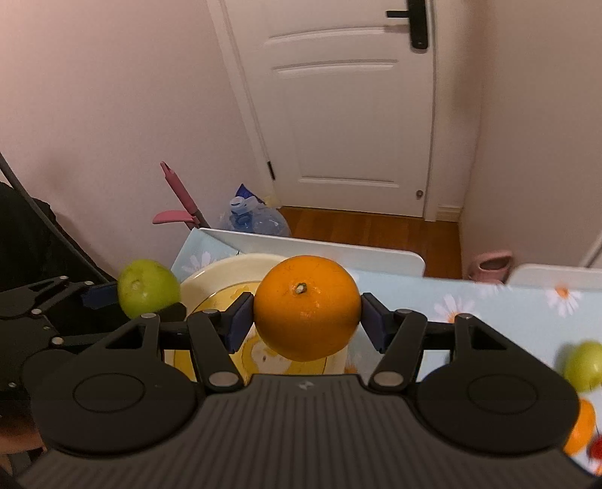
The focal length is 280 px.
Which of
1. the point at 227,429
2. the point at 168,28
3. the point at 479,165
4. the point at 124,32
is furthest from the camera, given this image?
the point at 479,165

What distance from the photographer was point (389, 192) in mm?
1298

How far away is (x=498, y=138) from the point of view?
27.50 inches

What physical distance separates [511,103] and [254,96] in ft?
3.28

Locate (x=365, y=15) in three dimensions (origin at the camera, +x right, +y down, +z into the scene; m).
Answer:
(0.211, -0.749, 0.741)

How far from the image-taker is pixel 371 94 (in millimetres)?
971

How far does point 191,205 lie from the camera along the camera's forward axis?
0.49 m

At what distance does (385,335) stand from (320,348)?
3.6 cm

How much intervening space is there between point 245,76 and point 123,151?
643mm

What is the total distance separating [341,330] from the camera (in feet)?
0.39

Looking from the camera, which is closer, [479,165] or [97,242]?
[97,242]

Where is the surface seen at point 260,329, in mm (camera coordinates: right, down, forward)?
(-21, 47, 127)

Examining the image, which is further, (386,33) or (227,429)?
(386,33)

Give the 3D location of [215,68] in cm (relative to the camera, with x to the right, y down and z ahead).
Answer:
(-36.2, -66.0, 95.7)

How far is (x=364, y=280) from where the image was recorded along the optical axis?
0.30 m

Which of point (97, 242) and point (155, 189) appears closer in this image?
point (97, 242)

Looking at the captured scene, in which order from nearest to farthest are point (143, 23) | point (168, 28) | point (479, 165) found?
point (143, 23)
point (168, 28)
point (479, 165)

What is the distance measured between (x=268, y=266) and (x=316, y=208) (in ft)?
4.09

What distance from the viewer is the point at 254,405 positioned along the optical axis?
48 millimetres

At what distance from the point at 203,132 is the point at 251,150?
0.36 metres

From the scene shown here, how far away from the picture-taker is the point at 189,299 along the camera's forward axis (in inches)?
11.52

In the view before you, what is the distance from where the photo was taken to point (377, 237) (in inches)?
52.44

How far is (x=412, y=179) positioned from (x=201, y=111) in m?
0.95
